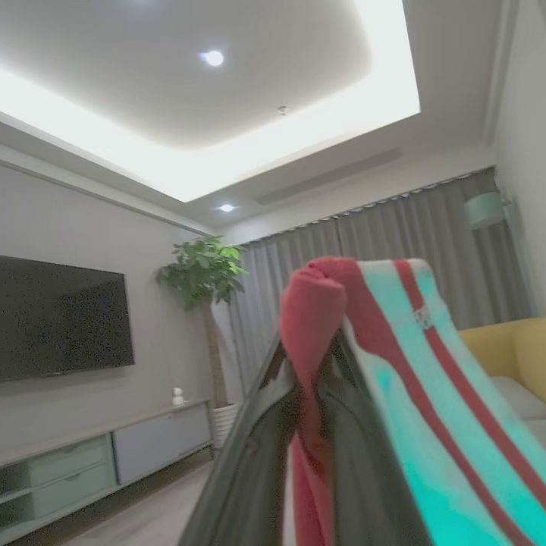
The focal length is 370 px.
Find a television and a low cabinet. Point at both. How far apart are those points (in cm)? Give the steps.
Television: pixel (29, 318), depth ≈ 216.4 cm
Low cabinet: pixel (47, 470), depth ≈ 181.4 cm
Gap across the image ≈ 82.2 cm
Depth gap = 216.4 - 181.4 = 35.0 cm
Distance = sqrt(gap across the image^2 + depth gap^2) = sqrt(82.2^2 + 35.0^2) = 89.3 cm
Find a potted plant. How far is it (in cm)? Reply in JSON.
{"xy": [203, 277], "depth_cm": 342.9}
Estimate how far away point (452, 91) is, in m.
2.67
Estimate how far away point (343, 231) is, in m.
3.84
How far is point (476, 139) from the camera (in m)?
3.39
